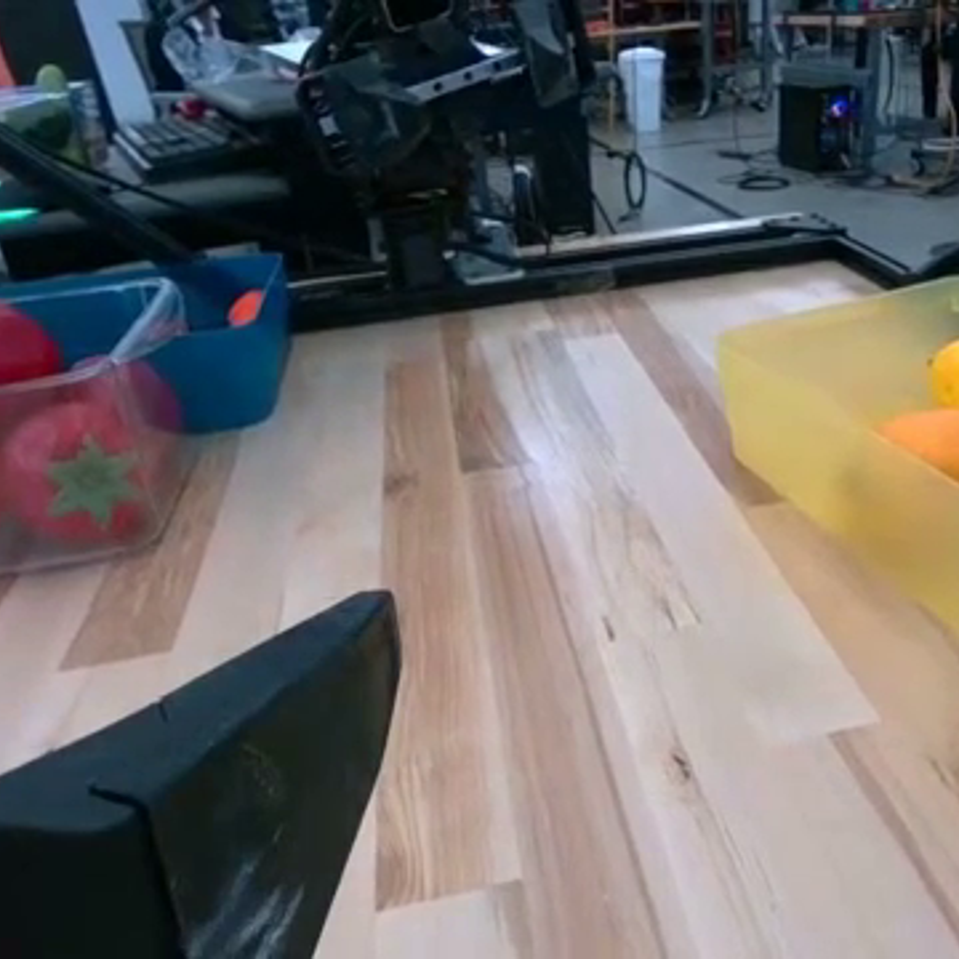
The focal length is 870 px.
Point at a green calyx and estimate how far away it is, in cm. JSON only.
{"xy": [91, 478], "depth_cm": 40.8}
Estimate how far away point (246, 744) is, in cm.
7.0
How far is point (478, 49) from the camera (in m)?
0.528
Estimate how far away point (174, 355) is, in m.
0.522
